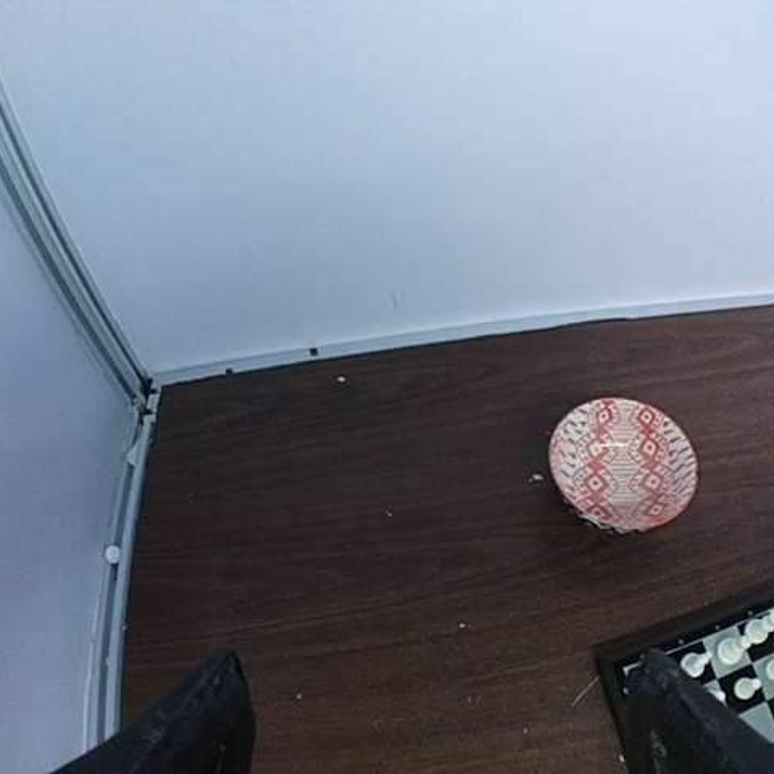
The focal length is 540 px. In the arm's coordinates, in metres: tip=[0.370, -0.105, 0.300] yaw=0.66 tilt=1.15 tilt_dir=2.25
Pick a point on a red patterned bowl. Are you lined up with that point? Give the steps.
Red patterned bowl: at (624, 468)
Spot straight below the gripper: (461, 766)
Error right in the image ≈ 0.144 m
Error up in the image ≈ 0.228 m
Image right, in the arm's axes = (cos(yaw), sin(yaw)) = (cos(0.66), sin(0.66)) = (0.790, 0.613)
Image up, in the arm's axes = (-sin(yaw), cos(yaw)) = (-0.613, 0.790)
Move = error right * image right + error up * image up = 0.144 * (0.790, 0.613) + 0.228 * (-0.613, 0.790) = (-0.026, 0.268) m
Goal = tip + move = (0.370, -0.105) + (-0.026, 0.268) = (0.344, 0.163) m
Distance to move = sqrt((-0.026)^2 + 0.268^2) = 0.269 m
Lined up (within 0.02 m)? 0.269 >= 0.02, so no
